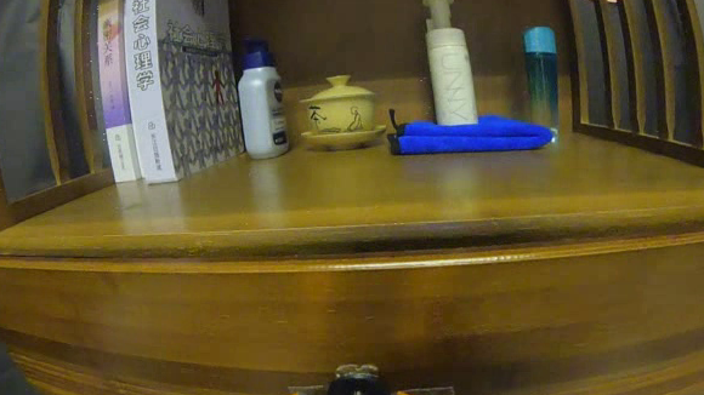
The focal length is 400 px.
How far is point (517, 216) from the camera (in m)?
0.147
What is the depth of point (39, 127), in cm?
24.6
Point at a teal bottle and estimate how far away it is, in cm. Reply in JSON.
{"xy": [541, 79], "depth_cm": 34.8}
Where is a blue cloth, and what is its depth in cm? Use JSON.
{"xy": [480, 129], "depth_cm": 32.3}
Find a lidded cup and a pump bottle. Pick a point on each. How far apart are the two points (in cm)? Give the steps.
Lidded cup: at (341, 112), depth ≈ 35.3 cm
Pump bottle: at (449, 66), depth ≈ 36.2 cm
Offset across the image ≈ 12.8 cm
Depth offset = 36.2 - 35.3 = 0.9 cm
Distance = √(offset across the image² + depth offset²) = √(12.8² + 0.9²) = 12.8 cm
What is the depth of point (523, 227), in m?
0.143
